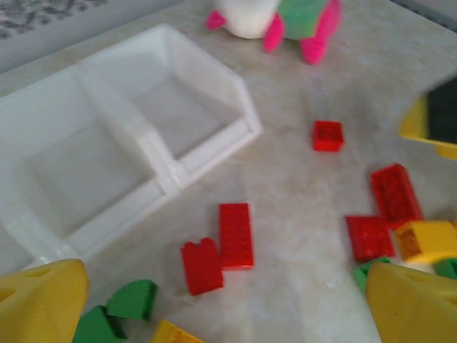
Operator: Which side of the red lego at (237, 256), left or right in the camera view, faces away from the small red block at (327, 132)?
a) left
b) right
Robot: a)
Operator: From the camera's view, which of left or right makes the statement 'the small red block at (327, 132) lies to the ___ of the red lego at (237, 256)' untrue?
a) right
b) left
Robot: b)
Operator: To crop the small red block at (327, 132) out of the photo while keeping the red lego at (237, 256), which edge should you trim from: bottom or top?
a) top
b) bottom
Robot: a)
